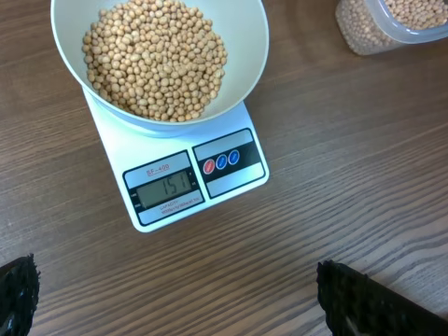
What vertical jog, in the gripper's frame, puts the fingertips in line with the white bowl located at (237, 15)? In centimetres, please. up: 7.7 centimetres
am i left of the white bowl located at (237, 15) yes
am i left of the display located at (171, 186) no
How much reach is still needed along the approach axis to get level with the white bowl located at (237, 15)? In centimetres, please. 23.8 centimetres
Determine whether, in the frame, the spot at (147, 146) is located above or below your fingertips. above
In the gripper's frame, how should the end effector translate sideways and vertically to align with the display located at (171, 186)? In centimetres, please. left: 1.4 centimetres, down: 7.5 centimetres
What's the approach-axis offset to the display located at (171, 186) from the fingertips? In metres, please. 0.190 metres
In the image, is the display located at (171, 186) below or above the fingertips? above
